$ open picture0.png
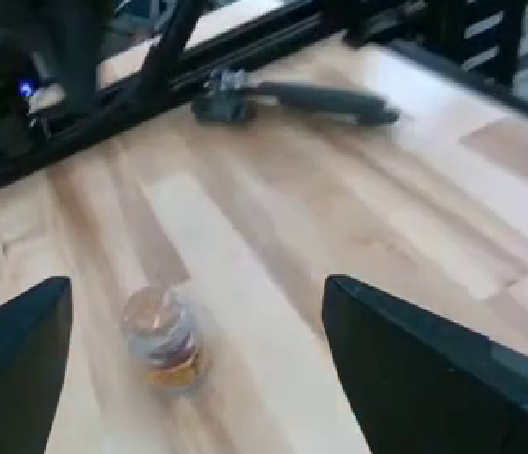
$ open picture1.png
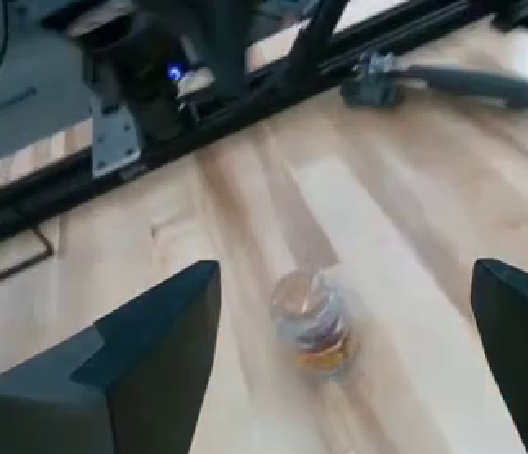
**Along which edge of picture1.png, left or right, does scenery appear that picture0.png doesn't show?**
left

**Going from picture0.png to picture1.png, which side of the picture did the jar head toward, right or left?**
right

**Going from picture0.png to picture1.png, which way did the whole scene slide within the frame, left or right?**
right

